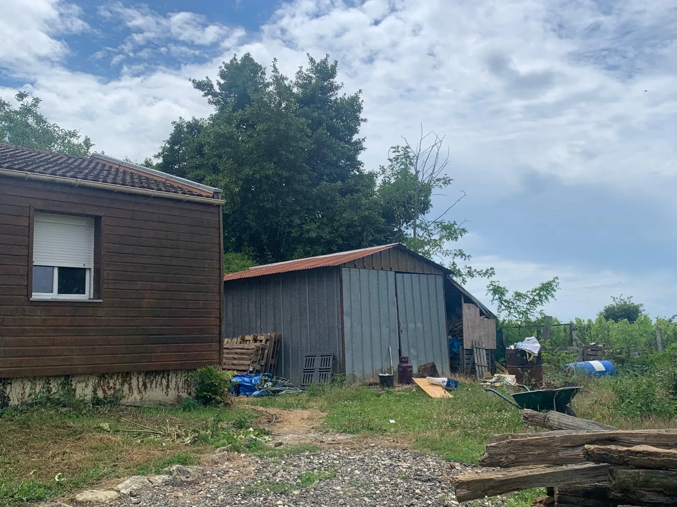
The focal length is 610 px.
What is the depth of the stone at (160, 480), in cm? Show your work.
Opposite edges: (149, 481), (171, 478)
Physical span ≈ 25.1 cm
Span in pixels = √((171 - 149)² + (481 - 478)²) = 22 px
Depth = focal length × physical span / span in pixels = 610 × 25.1 / 22 = 696.0 cm
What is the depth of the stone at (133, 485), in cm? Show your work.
Opposite edges: (119, 491), (147, 479)
Physical span ≈ 33.8 cm
Span in pixels = √((147 - 119)² + (491 - 479)²) = 30 px
Depth = focal length × physical span / span in pixels = 610 × 33.8 / 30 = 687.3 cm
